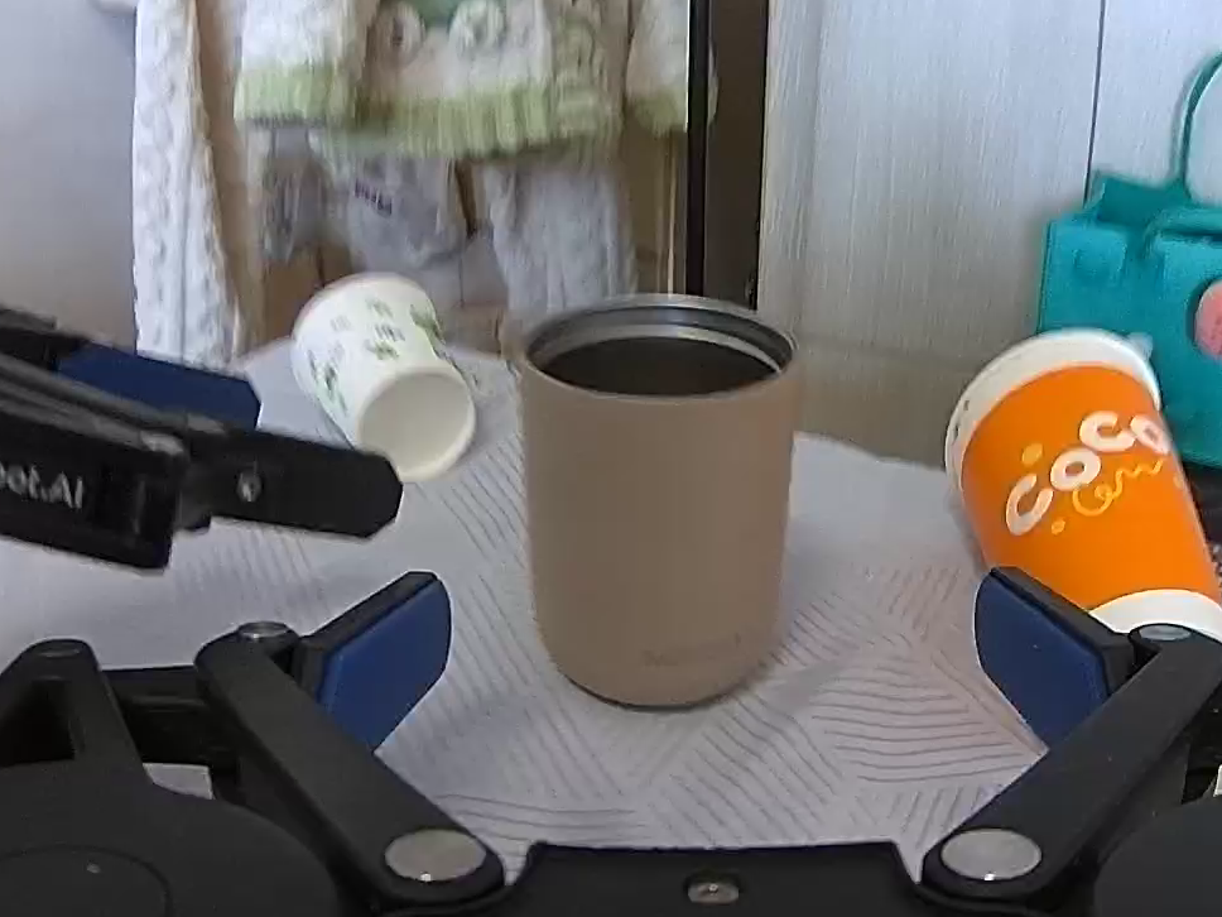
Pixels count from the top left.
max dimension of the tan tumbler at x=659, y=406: 117 millimetres
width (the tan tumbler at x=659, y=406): 69 millimetres
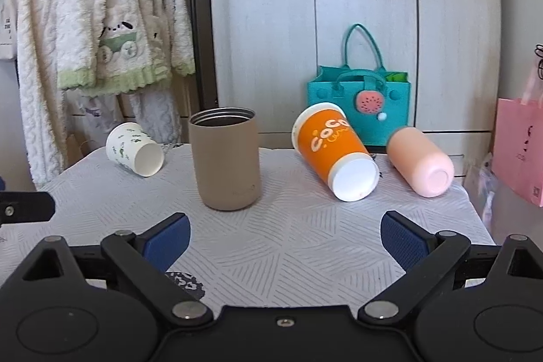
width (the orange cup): 67 millimetres
